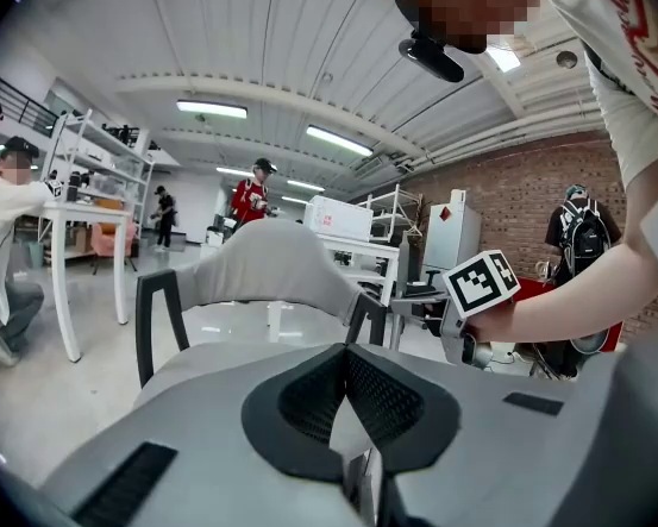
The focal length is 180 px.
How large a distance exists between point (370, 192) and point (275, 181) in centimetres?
286.4

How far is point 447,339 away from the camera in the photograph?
0.222 meters

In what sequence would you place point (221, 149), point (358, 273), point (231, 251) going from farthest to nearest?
1. point (221, 149)
2. point (358, 273)
3. point (231, 251)

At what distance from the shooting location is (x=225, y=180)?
4.904m

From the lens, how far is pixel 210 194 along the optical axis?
15.689ft

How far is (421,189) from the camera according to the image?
310.9 centimetres

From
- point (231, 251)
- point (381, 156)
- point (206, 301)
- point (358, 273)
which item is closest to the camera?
point (206, 301)

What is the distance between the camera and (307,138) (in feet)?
11.046

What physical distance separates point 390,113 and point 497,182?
6.295ft

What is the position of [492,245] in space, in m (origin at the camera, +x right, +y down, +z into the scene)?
(2.162, -0.216, 1.822)

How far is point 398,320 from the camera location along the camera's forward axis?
0.324m

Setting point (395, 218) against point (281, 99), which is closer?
point (281, 99)

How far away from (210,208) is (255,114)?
11.051 ft

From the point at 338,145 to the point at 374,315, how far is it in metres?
4.140

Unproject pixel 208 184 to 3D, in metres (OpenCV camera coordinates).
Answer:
(-3.749, -2.365, 4.707)

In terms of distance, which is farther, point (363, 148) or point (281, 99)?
point (363, 148)

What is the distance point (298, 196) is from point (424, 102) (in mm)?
4281

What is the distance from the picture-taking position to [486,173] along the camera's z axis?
1.857 metres

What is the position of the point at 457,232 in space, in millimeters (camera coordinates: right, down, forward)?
(1535, -362, 1806)

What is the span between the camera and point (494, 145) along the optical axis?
158.4cm

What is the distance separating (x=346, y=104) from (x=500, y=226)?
2.855 m

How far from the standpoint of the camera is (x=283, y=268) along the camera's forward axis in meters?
0.572

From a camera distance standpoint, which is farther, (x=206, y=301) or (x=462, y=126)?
(x=462, y=126)
